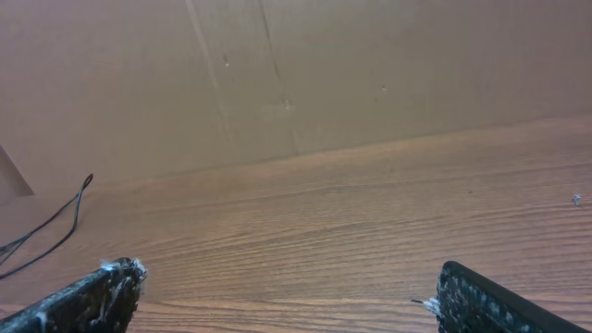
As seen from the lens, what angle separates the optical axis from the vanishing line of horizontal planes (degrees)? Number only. 25
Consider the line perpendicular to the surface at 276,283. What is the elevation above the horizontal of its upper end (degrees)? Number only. 90
